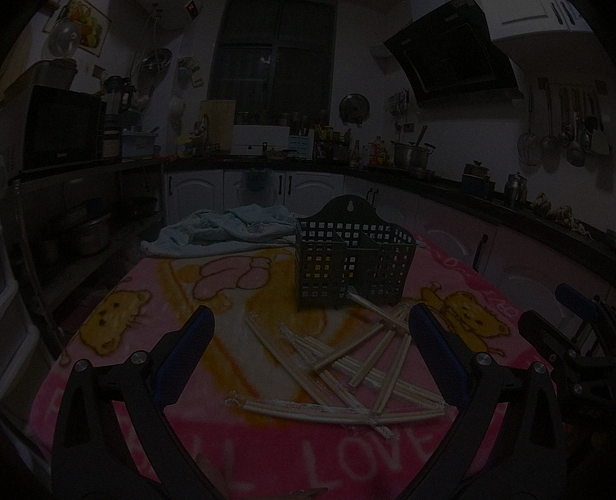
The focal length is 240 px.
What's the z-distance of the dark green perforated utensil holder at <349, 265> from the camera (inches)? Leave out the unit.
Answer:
13.2
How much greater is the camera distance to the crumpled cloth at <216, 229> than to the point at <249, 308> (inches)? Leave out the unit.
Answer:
8.0
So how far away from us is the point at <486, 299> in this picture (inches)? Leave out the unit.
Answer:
14.8
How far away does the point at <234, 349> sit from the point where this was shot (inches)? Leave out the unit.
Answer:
10.0
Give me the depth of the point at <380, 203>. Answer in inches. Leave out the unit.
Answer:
45.7
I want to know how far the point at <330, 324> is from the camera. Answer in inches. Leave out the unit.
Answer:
12.4
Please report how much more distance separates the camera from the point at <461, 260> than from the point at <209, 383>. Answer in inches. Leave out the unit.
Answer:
17.3
